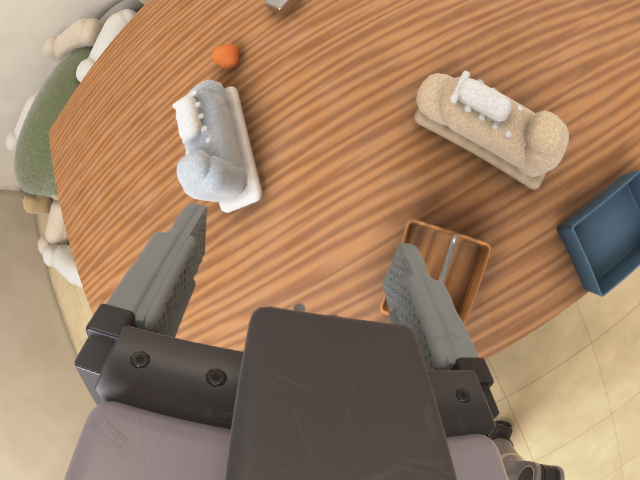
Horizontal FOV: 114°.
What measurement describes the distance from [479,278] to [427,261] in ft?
0.24

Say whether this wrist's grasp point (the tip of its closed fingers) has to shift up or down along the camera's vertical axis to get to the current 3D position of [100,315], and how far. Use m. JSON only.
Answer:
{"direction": "down", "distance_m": 0.017}

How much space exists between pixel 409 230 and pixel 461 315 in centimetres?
11.1

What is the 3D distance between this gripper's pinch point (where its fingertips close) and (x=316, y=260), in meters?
0.24

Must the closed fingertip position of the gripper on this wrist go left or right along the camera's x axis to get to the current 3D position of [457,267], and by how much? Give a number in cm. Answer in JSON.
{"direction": "right", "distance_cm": 16.5}

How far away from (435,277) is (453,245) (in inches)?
4.44

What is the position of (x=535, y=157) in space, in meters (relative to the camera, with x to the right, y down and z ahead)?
(0.195, -0.075, 0.239)

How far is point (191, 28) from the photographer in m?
0.46

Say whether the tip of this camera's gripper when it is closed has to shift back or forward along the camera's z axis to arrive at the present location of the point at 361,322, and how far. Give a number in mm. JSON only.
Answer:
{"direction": "back", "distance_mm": 101}

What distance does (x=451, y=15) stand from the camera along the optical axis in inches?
12.99

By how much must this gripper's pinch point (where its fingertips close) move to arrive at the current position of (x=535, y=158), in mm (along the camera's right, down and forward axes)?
(205, -78, 82)

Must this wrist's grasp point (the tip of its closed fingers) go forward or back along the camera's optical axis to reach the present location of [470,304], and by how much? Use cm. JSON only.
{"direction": "forward", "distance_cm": 13.1}

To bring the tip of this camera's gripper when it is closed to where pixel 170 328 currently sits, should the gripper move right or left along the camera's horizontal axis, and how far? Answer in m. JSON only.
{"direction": "left", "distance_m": 0.046}

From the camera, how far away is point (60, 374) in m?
1.50

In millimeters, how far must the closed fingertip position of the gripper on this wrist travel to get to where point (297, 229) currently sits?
246

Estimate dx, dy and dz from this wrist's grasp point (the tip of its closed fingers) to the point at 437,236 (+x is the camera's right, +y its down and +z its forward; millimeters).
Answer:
(142, -8, 189)

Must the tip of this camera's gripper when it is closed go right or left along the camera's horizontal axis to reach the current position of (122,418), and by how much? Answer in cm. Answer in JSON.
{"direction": "left", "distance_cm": 2.8}

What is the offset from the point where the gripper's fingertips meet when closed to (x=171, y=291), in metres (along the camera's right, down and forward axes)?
(-0.039, 0.013, -0.061)

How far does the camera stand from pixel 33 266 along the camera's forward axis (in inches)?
66.47

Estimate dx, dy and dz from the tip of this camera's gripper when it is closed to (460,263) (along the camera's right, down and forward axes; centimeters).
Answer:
(16.8, 2.3, 18.1)
